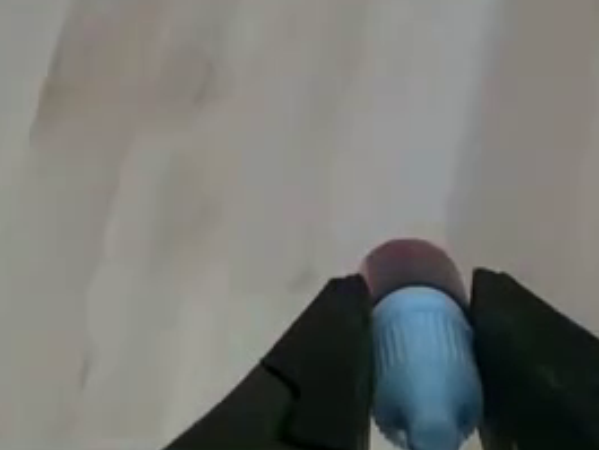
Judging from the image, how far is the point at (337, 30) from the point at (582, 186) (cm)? 12.0 cm.
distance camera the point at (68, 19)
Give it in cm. 33.4 cm.
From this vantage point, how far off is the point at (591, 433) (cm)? 6.1 cm.
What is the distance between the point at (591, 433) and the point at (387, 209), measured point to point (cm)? 24.0 cm.
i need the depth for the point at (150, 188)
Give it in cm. 32.1 cm.
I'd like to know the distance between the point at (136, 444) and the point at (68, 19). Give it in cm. 18.9 cm.
